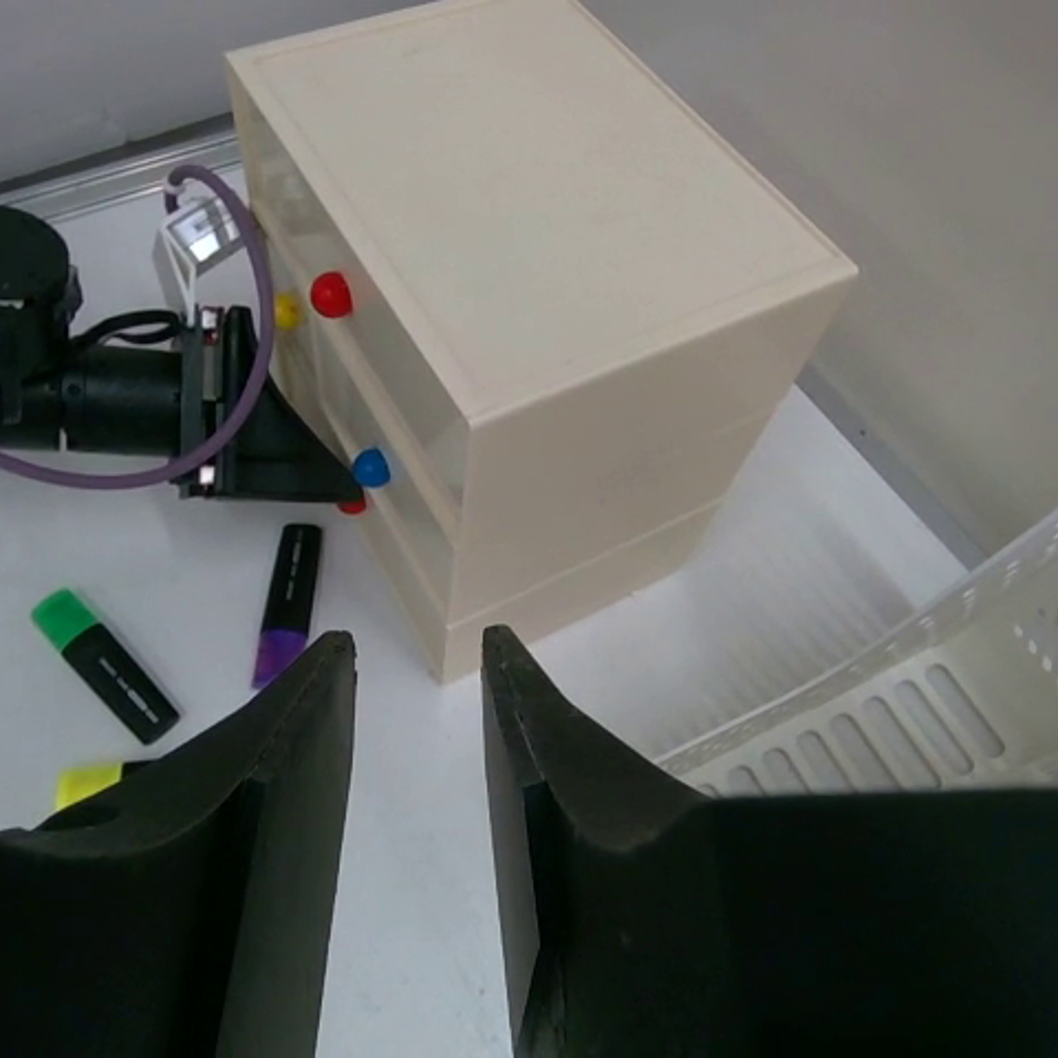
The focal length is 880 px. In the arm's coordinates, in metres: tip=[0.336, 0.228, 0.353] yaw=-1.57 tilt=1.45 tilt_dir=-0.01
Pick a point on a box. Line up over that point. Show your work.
Box: pixel (560, 296)
Spot straight below the gripper: (388, 938)
Offset right in the image ≈ 0.051 m
Offset up in the image ≈ 0.178 m
Image right, in the arm's axes = (cos(yaw), sin(yaw)) = (cos(-1.57), sin(-1.57)) = (0.001, -1.000)
Image up, in the arm's axes = (-sin(yaw), cos(yaw)) = (1.000, 0.001)
Move = offset right · image right + offset up · image up = 0.051 · (0.001, -1.000) + 0.178 · (1.000, 0.001) = (0.178, -0.051) m
Target = tip + move = (0.336, 0.228) + (0.178, -0.051) = (0.514, 0.177) m
Distance to move = √(0.178² + (-0.051)²) = 0.185 m
Lined up already (within 0.02 m)? 0.185 ≥ 0.02, so no
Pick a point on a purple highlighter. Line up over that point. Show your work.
Purple highlighter: pixel (285, 627)
Spot straight below the gripper: (388, 938)
Offset right in the image ≈ -0.063 m
Offset up in the image ≈ 0.156 m
Image right, in the arm's axes = (cos(yaw), sin(yaw)) = (cos(-1.57), sin(-1.57)) = (0.001, -1.000)
Image up, in the arm's axes = (-sin(yaw), cos(yaw)) = (1.000, 0.001)
Move = offset right · image right + offset up · image up = -0.063 · (0.001, -1.000) + 0.156 · (1.000, 0.001) = (0.156, 0.063) m
Target = tip + move = (0.336, 0.228) + (0.156, 0.063) = (0.492, 0.291) m
Distance to move = √(0.156² + 0.063²) = 0.168 m
Lined up already (within 0.02 m)? 0.168 ≥ 0.02, so no
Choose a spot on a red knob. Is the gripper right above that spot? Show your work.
Red knob: pixel (329, 296)
Spot straight below the gripper: (388, 938)
Offset right in the image ≈ -0.035 m
Offset up in the image ≈ 0.208 m
Image right, in the arm's axes = (cos(yaw), sin(yaw)) = (cos(-1.57), sin(-1.57)) = (0.001, -1.000)
Image up, in the arm's axes = (-sin(yaw), cos(yaw)) = (1.000, 0.001)
Move = offset right · image right + offset up · image up = -0.035 · (0.001, -1.000) + 0.208 · (1.000, 0.001) = (0.208, 0.035) m
Target = tip + move = (0.336, 0.228) + (0.208, 0.035) = (0.544, 0.263) m
Distance to move = √(0.208² + 0.035²) = 0.211 m
Lined up (within 0.02 m)? 0.211 ≥ 0.02, so no
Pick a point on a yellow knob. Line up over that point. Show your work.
Yellow knob: pixel (285, 307)
Spot straight below the gripper: (388, 938)
Offset right in the image ≈ -0.067 m
Offset up in the image ≈ 0.283 m
Image right, in the arm's axes = (cos(yaw), sin(yaw)) = (cos(-1.57), sin(-1.57)) = (0.001, -1.000)
Image up, in the arm's axes = (-sin(yaw), cos(yaw)) = (1.000, 0.001)
Move = offset right · image right + offset up · image up = -0.067 · (0.001, -1.000) + 0.283 · (1.000, 0.001) = (0.283, 0.067) m
Target = tip + move = (0.336, 0.228) + (0.283, 0.067) = (0.619, 0.295) m
Distance to move = √(0.283² + 0.067²) = 0.291 m
Lined up already (within 0.02 m)? 0.291 ≥ 0.02, so no
